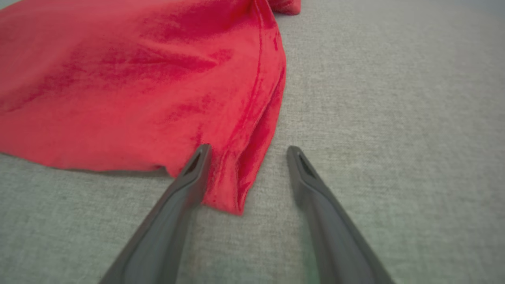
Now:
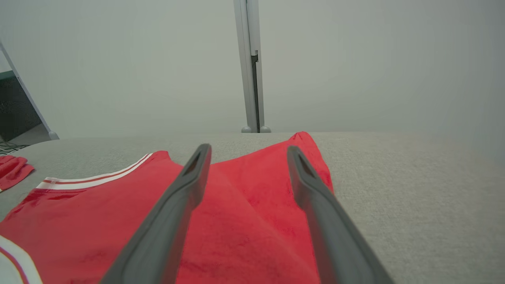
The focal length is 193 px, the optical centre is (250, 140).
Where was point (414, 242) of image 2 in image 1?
[453, 100]
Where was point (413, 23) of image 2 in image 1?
out of view
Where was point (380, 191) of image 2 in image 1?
[409, 47]
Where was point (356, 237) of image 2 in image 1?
on the gripper
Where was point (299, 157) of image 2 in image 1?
on the gripper
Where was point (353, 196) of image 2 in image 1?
[371, 50]
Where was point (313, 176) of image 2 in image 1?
on the gripper
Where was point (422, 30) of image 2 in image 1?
out of view
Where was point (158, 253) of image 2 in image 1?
on the gripper
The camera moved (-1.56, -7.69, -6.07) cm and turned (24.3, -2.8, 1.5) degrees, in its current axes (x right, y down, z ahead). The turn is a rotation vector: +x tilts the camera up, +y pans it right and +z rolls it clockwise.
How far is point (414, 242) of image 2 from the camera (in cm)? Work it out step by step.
Same point in image 1: (453, 100)
Lens distortion: too large to triangulate
Estimated depth ≈ 17.6 cm
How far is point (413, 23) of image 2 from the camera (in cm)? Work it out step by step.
Same point in image 1: out of view, so can't triangulate
Estimated depth ≈ 49.0 cm
